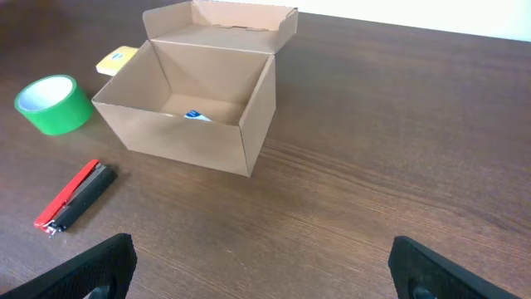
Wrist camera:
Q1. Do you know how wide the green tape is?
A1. approximately 8 centimeters

